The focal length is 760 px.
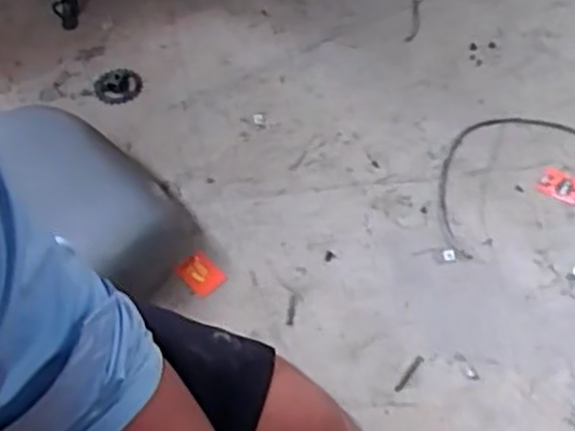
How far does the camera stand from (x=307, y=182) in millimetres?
1216

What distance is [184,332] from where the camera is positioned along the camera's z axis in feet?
1.66

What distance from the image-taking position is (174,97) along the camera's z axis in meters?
1.32

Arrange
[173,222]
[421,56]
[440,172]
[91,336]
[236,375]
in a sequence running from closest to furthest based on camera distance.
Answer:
[91,336] → [236,375] → [173,222] → [440,172] → [421,56]

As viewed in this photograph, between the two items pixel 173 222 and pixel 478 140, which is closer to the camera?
pixel 173 222

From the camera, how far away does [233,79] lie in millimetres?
1374

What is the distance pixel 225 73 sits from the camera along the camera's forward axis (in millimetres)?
1378

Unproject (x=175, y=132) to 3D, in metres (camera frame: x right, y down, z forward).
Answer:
(-0.185, -0.138, 1.261)

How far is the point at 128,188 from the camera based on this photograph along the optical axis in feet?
3.59

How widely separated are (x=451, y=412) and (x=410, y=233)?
0.28 m

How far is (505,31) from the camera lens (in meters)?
1.41

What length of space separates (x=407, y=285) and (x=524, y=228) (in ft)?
0.70

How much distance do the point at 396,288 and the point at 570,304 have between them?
0.25 metres

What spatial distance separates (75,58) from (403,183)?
632 millimetres

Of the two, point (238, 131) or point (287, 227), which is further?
point (238, 131)

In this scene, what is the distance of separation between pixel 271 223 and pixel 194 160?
0.17 m

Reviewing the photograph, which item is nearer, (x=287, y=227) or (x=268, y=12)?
(x=287, y=227)

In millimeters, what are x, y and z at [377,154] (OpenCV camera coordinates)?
(150, -101, 1268)

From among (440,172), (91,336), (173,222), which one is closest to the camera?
(91,336)

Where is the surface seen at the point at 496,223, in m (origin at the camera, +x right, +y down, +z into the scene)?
(0.324, 0.012, 1.183)

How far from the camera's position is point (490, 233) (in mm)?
1172

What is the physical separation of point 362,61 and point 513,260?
1.505 ft

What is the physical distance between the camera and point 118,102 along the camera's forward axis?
130.8 centimetres
